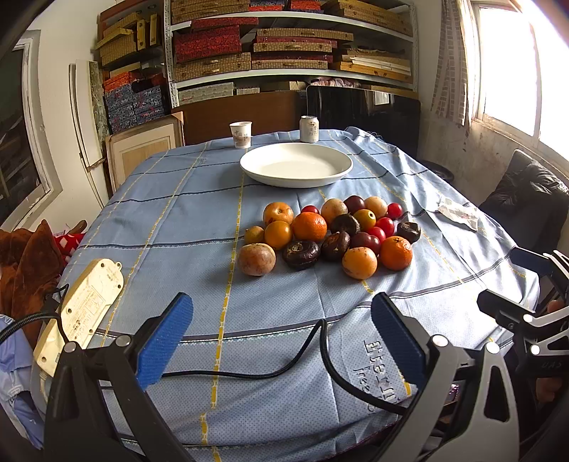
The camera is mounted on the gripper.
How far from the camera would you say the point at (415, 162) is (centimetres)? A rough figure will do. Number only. 53
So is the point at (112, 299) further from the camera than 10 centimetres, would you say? Yes
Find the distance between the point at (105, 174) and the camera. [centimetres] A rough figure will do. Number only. 125
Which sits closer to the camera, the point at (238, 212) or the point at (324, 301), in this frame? point at (324, 301)
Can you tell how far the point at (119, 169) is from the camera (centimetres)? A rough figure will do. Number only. 124
